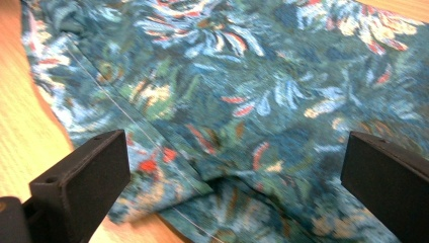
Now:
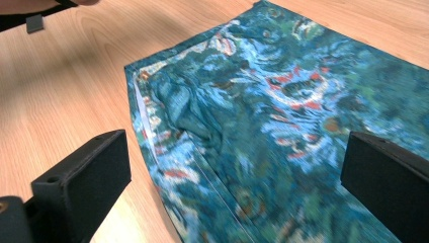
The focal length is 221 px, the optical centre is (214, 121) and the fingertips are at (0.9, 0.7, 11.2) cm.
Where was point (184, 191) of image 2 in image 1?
[55, 72]
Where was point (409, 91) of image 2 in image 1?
out of view
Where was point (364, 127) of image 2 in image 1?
[227, 19]
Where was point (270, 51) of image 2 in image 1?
out of view
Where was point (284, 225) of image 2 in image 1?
[139, 83]
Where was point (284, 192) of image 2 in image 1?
[141, 61]
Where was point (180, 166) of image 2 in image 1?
[54, 55]
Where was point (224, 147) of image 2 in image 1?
[96, 37]
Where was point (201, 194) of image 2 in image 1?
[70, 72]
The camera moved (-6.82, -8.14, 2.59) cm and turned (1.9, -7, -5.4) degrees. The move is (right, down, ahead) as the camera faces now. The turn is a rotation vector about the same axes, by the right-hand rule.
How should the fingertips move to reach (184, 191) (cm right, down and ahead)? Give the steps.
Match in image 1: (55, 72)
Lens distortion: small
With the camera's turn undone = (55, 72) rotated by (-1.9, 7, 5.4) degrees = (98, 71)
Parallax in y = 71 - 191 = -120 px
Pixels from centre = 71 - 121 = -50 px
Depth = (focal length * move down - pixels from centre * move ahead) / parallax = (221 * (-8.14) - (-50) * 2.59) / (-120) = (-1798.94 - (-129.5)) / (-120) = -1669.44 / (-120) = 13.9 cm
Right of the camera = (x - centre x) * depth / focal length = (184 - 214) * 13.9 / 221 = -1.9 cm
Down from the camera = (y - centre y) * depth / focal length = (191 - 121) * 13.9 / 221 = 4.4 cm
Offset = (right, down, depth) - fingertips = (-1.9, 4.4, 13.9) - (0.9, 0.7, 11.2) = (-2.8, 3.7, 2.7) cm
Between the fingers? no
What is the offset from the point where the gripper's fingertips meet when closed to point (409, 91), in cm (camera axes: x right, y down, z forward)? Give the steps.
Match in image 1: out of view, so can't triangulate
Estimated depth ~ 17.3 cm
Right of the camera ~ 15.5 cm
Down from the camera ~ -2.4 cm
Offset = (right, down, depth) - fingertips = (15.5, -2.4, 17.3) - (0.9, 0.7, 11.2) = (14.6, -3.1, 6.1) cm
Between the fingers? no
